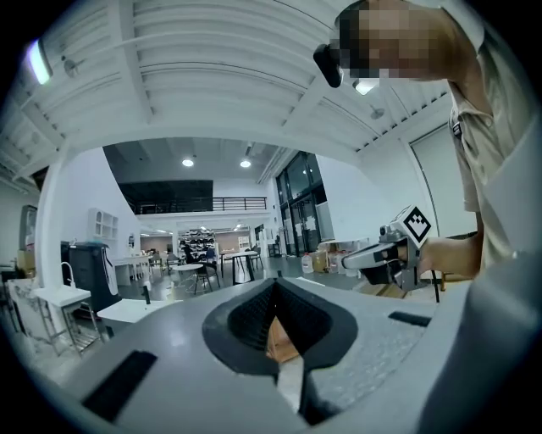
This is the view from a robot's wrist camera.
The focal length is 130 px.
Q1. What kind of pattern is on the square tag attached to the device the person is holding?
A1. It has a black and white blocky pattern, like a fiducial marker.

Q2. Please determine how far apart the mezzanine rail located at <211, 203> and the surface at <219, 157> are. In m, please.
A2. I get 2.75 meters.

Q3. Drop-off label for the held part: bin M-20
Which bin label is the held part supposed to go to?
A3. The held part should go to bin M-20.

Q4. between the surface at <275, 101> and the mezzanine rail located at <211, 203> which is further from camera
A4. I think the mezzanine rail located at <211, 203>.

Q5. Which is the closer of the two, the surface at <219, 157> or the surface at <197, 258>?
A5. The nearer one is the surface at <197, 258>.

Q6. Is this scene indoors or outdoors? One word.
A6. Indoors

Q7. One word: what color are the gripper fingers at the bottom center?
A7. Black

